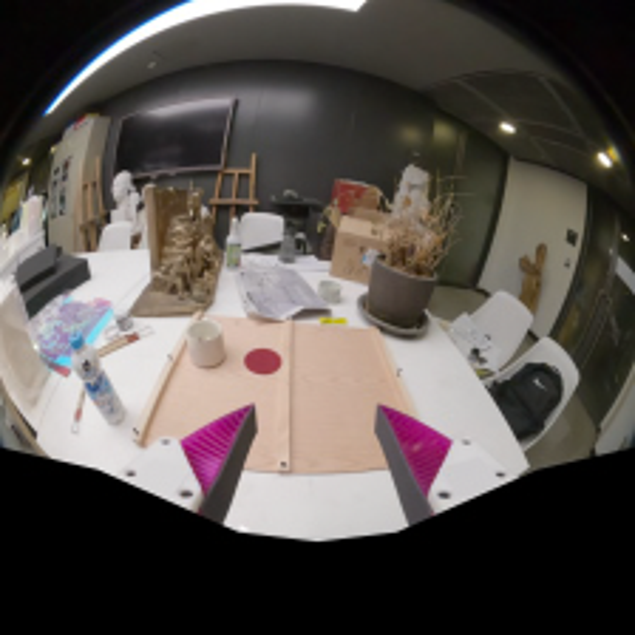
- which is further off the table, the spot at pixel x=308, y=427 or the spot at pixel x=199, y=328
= spot at pixel x=199, y=328
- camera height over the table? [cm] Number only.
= 42
